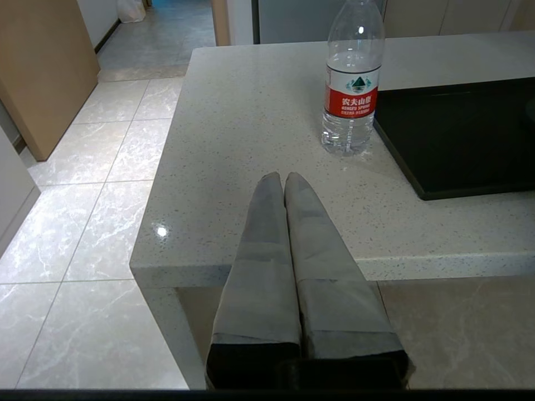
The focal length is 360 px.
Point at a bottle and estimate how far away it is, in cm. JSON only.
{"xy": [356, 39], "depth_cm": 40.1}
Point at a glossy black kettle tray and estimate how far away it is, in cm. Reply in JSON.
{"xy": [465, 148], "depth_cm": 49.6}
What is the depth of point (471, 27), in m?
1.733
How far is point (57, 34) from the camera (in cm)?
240.8
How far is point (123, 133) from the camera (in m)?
2.392
